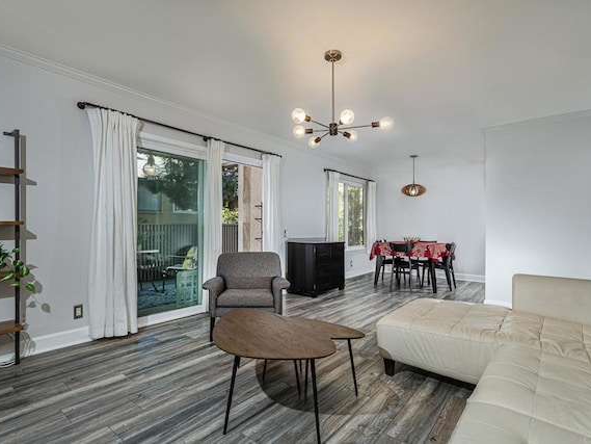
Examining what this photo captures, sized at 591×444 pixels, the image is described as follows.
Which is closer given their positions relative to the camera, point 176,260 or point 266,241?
point 176,260

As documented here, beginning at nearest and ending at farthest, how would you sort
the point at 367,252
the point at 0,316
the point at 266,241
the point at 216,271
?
the point at 0,316 → the point at 216,271 → the point at 266,241 → the point at 367,252

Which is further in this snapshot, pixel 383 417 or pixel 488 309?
pixel 488 309

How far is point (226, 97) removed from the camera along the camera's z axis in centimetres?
358

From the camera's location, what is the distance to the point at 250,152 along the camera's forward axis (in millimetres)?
4830

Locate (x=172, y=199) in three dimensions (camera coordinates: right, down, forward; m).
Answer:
(-1.56, -0.29, 3.87)

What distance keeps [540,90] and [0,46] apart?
5294 mm

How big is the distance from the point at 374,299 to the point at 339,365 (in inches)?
99.0

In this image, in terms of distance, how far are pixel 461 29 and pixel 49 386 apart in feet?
13.4

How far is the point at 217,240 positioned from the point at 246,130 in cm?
179

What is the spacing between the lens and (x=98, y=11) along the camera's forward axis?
215 centimetres

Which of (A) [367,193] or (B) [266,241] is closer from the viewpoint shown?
(B) [266,241]

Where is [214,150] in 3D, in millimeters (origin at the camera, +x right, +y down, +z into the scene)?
(-1110, -976, 4163)

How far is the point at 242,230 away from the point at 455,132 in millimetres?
4355

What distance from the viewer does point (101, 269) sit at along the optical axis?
305cm

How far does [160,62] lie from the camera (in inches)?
112

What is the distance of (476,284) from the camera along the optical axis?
6.48m

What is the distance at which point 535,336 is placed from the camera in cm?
208

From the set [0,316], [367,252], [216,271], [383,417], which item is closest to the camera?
[383,417]

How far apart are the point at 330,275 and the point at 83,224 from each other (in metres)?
3.84

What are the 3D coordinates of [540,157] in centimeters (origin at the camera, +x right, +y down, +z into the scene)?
(343, -90, 441)

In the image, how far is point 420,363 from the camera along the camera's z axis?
7.54 feet

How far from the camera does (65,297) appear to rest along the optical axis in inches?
116
